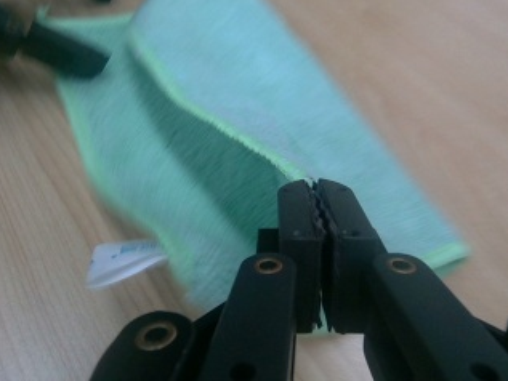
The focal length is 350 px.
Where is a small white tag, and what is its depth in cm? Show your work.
Location: (122, 258)
Edge pixels: (88, 271), (158, 243)
Size in pixels = sqrt((158 - 88)**2 + (271 - 243)**2) = 75 px
Real size ~ 3.4 cm
Distance from the camera = focal length * real size / size in pixels = 350 * 3.4 / 75 = 15.9 cm
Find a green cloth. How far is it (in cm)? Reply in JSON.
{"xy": [223, 96], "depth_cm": 21.0}
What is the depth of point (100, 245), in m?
0.17
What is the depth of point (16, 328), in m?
0.15
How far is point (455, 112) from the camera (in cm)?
20.8
